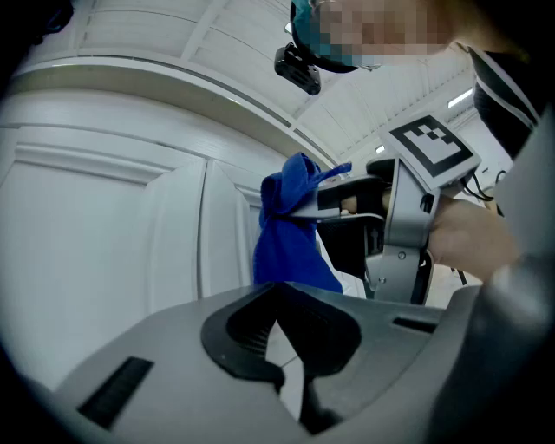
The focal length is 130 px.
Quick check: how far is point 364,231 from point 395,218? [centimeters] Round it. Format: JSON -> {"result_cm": 4}
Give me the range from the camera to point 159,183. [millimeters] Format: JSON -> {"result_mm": 91}
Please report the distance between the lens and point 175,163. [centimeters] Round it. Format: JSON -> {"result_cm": 11}
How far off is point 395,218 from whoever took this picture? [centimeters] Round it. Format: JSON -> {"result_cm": 6}
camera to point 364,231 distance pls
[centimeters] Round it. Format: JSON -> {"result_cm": 11}
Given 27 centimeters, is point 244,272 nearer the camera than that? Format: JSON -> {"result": true}
